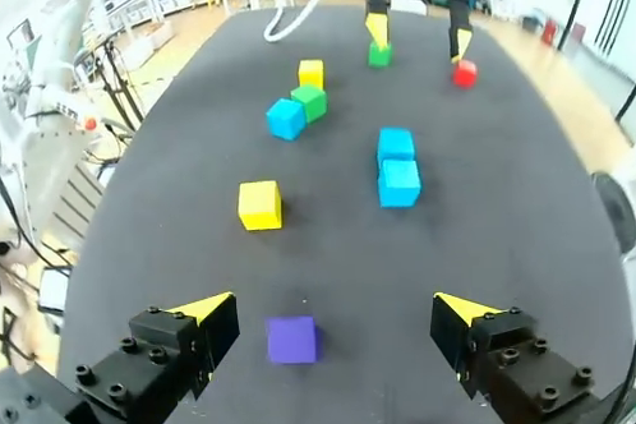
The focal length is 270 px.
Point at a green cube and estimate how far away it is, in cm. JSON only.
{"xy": [308, 96], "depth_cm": 28.0}
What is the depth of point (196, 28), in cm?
238.0
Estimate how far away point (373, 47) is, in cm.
35.9
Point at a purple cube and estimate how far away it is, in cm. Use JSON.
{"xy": [291, 336], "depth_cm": 15.1}
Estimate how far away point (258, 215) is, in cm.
20.3
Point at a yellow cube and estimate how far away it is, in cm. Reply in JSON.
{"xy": [261, 199], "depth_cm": 20.5}
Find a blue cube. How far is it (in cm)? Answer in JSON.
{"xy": [286, 116], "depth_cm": 26.0}
